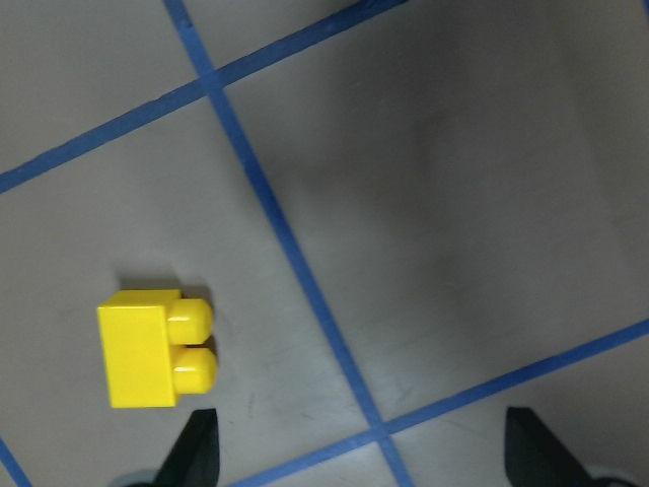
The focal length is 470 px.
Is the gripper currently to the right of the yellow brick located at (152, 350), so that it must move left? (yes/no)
yes
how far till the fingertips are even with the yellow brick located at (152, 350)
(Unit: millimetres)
100 millimetres
